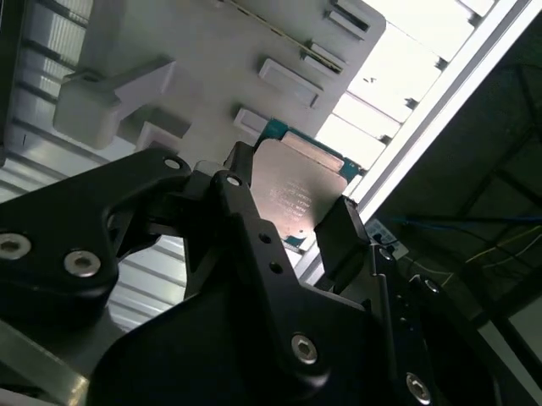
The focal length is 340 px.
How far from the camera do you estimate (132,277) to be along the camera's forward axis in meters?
0.423

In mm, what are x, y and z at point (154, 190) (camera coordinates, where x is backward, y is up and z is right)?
(-94, 3, -32)

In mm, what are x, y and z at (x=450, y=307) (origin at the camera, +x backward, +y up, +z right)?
(-104, -33, 57)

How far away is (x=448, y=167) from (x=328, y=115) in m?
1.070

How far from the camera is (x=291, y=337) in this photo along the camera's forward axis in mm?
62

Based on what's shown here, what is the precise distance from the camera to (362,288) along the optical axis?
0.104 meters

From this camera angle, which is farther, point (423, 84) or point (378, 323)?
point (423, 84)

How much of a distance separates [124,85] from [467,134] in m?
1.228

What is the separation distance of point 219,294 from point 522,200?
153.7 cm

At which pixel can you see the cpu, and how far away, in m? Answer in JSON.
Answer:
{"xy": [295, 193], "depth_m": 0.146}

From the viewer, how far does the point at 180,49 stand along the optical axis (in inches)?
11.23

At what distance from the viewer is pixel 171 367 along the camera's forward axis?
0.184 ft

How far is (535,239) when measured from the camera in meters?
1.352

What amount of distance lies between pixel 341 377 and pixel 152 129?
261mm

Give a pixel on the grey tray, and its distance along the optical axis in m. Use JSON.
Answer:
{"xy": [212, 50], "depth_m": 0.285}

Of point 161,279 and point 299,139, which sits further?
point 161,279

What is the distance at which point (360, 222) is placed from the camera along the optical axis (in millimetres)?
137

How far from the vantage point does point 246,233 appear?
0.272 ft

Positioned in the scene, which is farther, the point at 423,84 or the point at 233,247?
the point at 423,84
